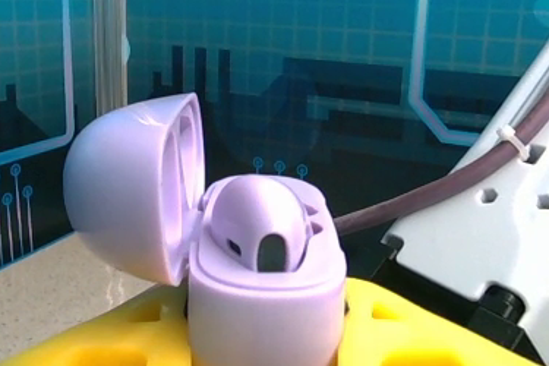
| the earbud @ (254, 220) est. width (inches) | 0.5 |
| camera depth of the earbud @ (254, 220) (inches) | 2.6 |
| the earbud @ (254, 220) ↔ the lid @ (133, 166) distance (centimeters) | 1.5 |
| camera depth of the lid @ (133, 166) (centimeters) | 6.7 |
